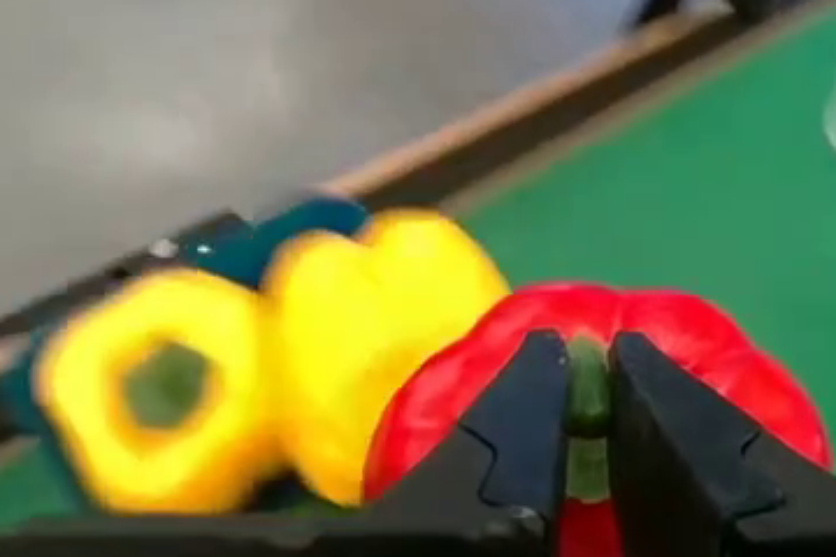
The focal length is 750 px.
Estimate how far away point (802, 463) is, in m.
0.067
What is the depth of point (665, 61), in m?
0.451
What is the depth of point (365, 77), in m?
1.440
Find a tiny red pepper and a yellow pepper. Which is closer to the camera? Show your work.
Tiny red pepper: pixel (707, 342), depth: about 12.0 cm
Yellow pepper: pixel (382, 295), depth: about 20.5 cm
Depths: 12.0 < 20.5
Answer: tiny red pepper
